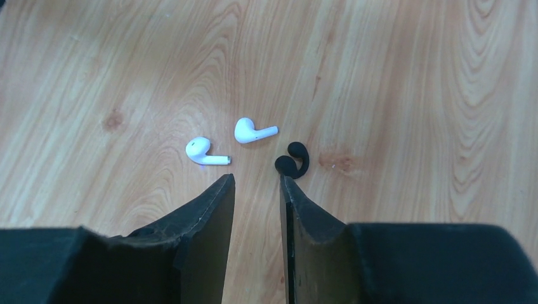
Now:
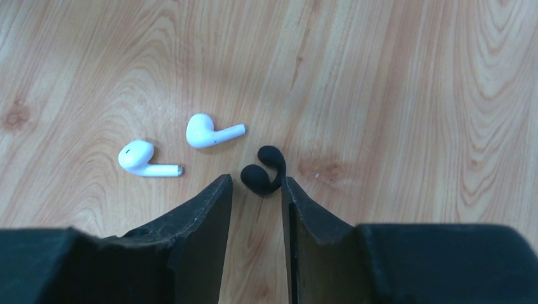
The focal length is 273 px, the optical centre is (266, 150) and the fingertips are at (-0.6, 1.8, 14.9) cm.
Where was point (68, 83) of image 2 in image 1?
[149, 97]
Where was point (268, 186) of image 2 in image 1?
[296, 172]
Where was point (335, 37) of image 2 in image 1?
[345, 61]
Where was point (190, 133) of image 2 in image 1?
[237, 132]
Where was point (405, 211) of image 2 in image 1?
[406, 197]
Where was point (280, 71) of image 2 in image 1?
[303, 87]
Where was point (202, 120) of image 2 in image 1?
[246, 122]
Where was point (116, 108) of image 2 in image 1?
[182, 114]
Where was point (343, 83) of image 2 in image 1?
[352, 95]
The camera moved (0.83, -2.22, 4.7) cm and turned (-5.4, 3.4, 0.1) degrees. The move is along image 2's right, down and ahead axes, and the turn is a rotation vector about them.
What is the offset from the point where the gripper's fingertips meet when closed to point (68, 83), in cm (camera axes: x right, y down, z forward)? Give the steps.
Same point in image 1: (149, 97)
Lens distortion: small
Corrected for the turn = (149, 97) rotated by (5.4, -3.4, -0.1) degrees = (126, 68)
Parallax in x = 126 − 68 = 58 px
Pixels from centre = 126 − 266 = -140 px
Depth = (focal length × move right − pixels from centre × move ahead) ÷ parallax = (273 × 0.83 − (-140) × 4.7) ÷ 58 = (226.59 − (-658)) ÷ 58 = 884.59 ÷ 58 = 15.3 cm
Right of the camera = (x − centre x) × depth ÷ focal length = (68 − 266) × 15.3 ÷ 273 = -11.1 cm
Down from the camera = (y − centre y) × depth ÷ focal length = (83 − 150) × 15.3 ÷ 273 = -3.8 cm
Offset = (right, down, depth) − fingertips = (-11.1, -3.8, 15.3) − (-0.6, 1.8, 14.9) = (-10.5, -5.6, 0.4) cm
Between the fingers? no
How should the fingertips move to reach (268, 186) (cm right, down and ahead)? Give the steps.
Same point in image 1: (296, 172)
Lens distortion: small
Corrected for the turn = (296, 172) rotated by (5.4, -3.4, -0.1) degrees = (280, 146)
Parallax in y = 146 − 186 = -40 px
Pixels from centre = 146 − 150 = -4 px
Depth = (focal length × move down − pixels from centre × move ahead) ÷ parallax = (273 × (-2.22) − (-4) × 4.7) ÷ (-40) = (-606.06 − (-18.8)) ÷ (-40) = -587.26 ÷ (-40) = 14.7 cm
Right of the camera = (x − centre x) × depth ÷ focal length = (268 − 266) × 14.7 ÷ 273 = 0.1 cm
Down from the camera = (y − centre y) × depth ÷ focal length = (186 − 150) × 14.7 ÷ 273 = 1.9 cm
Offset = (right, down, depth) − fingertips = (0.1, 1.9, 14.7) − (-0.6, 1.8, 14.9) = (0.7, 0.1, -0.2) cm
Between the fingers? yes
